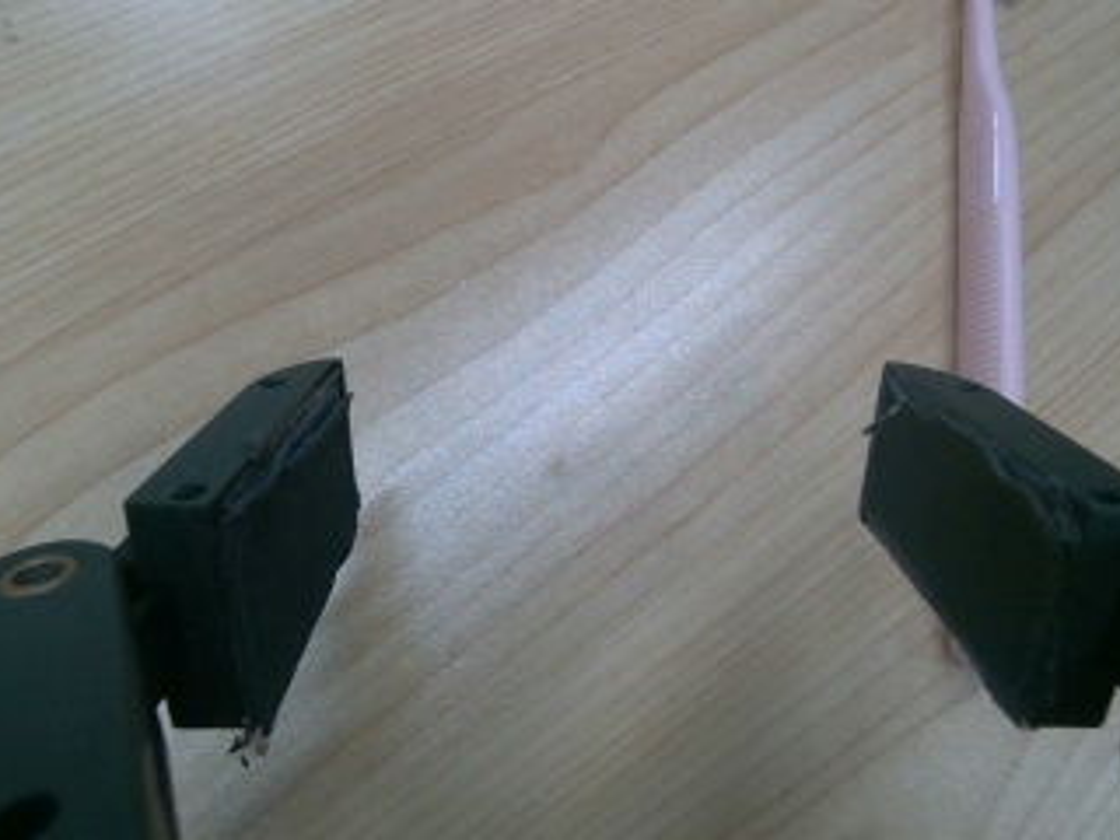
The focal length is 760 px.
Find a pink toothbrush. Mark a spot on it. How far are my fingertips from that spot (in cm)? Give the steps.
Where the fingertips would meet: at (597, 387), depth ≈ 10.8 cm
Pink toothbrush: at (988, 299), depth ≈ 15.0 cm
Ahead = object depth - fingertip depth = 15.0 - 10.8 = 4.2 cm
Right of the fingertips ≈ 8.0 cm
Down from the fingertips ≈ -1.9 cm
Distance = √(ahead² + right² + down²) = √(4.2² + 8.0² + (-1.9)²) = 9.2 cm
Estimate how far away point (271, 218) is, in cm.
14.2
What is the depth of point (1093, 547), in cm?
6.9
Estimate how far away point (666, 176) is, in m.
0.15
